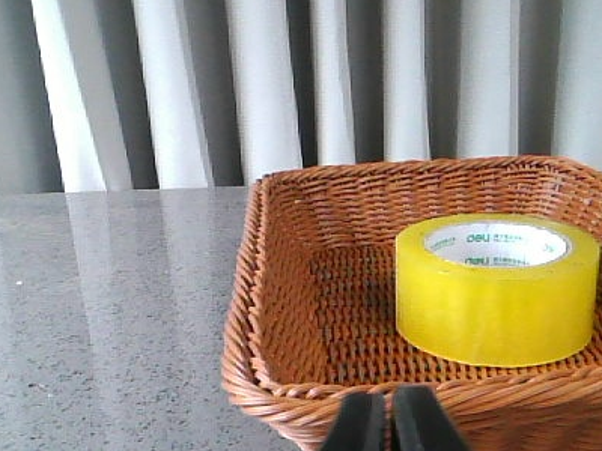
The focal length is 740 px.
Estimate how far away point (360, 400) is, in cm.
10.9
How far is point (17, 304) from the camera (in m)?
0.488
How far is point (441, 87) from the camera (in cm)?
76.0
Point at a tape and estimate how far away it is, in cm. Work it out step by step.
Location: (498, 293)
Opposite edges: (396, 290), (596, 290)
Span in the image = 596 - 396 = 200 px
Real span ≈ 10.5 cm
Distance from the camera = focal length × real span / span in the image = 740 × 10.5 / 200 = 38.9 cm
